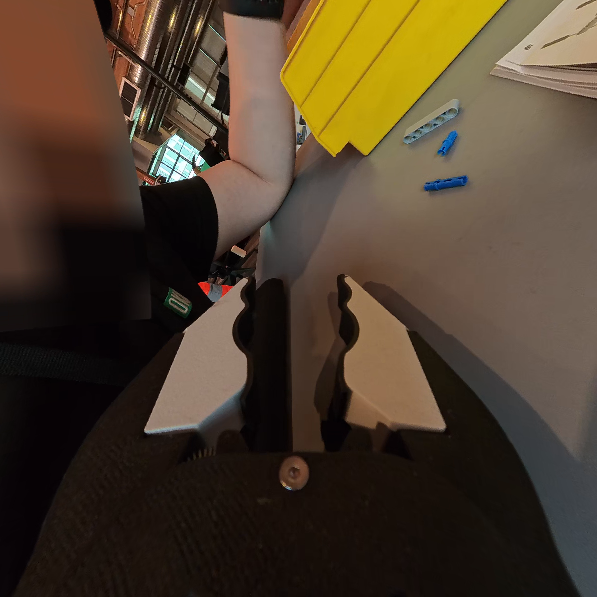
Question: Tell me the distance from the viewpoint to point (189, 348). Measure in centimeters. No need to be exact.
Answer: 9

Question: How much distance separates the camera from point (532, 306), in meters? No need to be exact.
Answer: 0.09

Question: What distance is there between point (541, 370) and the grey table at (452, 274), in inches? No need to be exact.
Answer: 2

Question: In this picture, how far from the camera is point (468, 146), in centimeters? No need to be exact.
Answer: 15

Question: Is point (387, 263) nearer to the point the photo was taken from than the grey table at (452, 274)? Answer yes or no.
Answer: no

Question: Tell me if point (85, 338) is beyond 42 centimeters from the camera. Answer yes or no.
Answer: no

